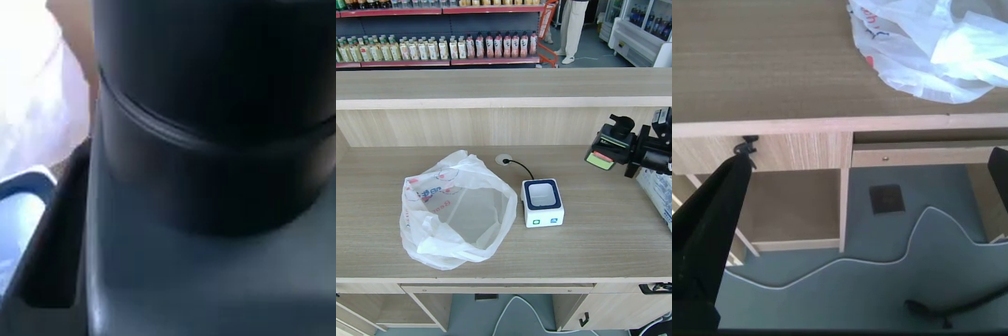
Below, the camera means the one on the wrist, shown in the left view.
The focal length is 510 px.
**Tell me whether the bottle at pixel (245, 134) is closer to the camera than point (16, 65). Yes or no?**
yes

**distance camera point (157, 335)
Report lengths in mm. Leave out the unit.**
66

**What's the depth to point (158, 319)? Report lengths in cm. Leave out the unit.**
6.6

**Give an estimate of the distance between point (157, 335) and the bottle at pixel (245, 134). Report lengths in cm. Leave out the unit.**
2.9

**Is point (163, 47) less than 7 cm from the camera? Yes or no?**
yes

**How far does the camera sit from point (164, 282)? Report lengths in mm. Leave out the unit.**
67

